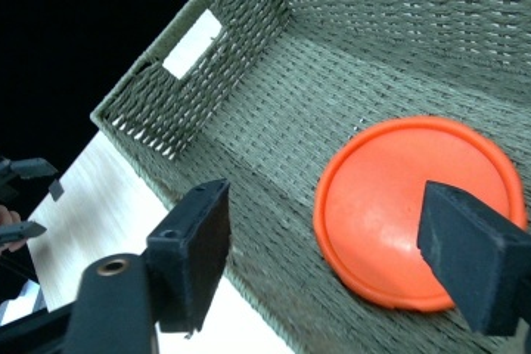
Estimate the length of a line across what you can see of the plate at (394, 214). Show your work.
Physical size ≈ 14.9 cm
Edge pixels: (344, 284), (482, 137)
Apparent size = √((482 − 344)² + (284 − 137)²) = 202 px
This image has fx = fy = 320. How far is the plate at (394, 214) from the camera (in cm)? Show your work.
Distance from the camera = focal length × physical size / apparent size = 320 × 14.9 / 202 = 23.6 cm
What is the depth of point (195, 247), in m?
0.071
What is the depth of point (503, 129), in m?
0.251
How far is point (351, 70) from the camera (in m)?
0.344
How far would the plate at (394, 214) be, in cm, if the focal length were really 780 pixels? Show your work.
Distance from the camera = focal length × physical size / apparent size = 780 × 14.9 / 202 = 57.5 cm
